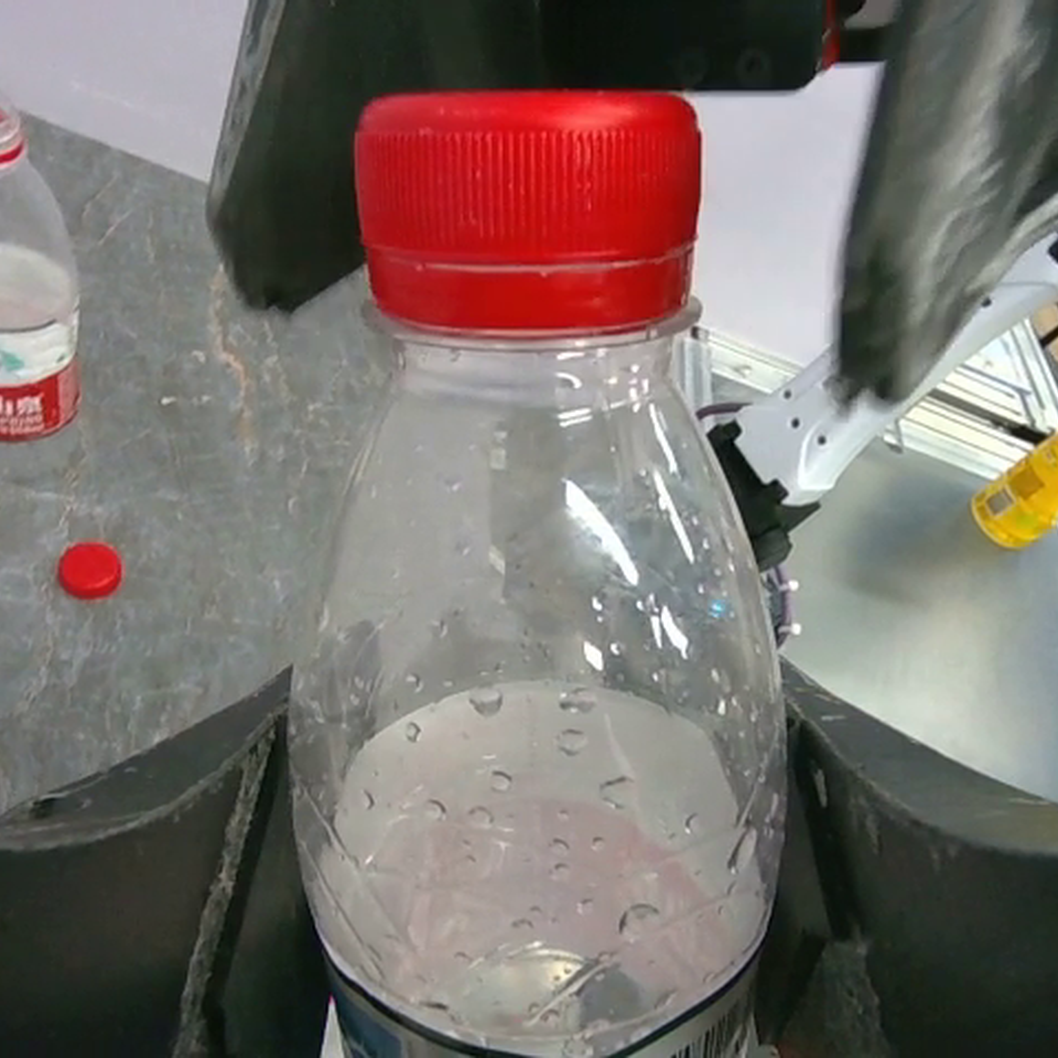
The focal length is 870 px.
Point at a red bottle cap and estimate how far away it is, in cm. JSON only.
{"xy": [91, 571], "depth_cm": 47.3}
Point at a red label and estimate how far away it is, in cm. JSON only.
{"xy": [3, 413], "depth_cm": 44.2}
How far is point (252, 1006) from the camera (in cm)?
8.2
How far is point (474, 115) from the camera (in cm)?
6.5
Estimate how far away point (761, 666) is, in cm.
9.2
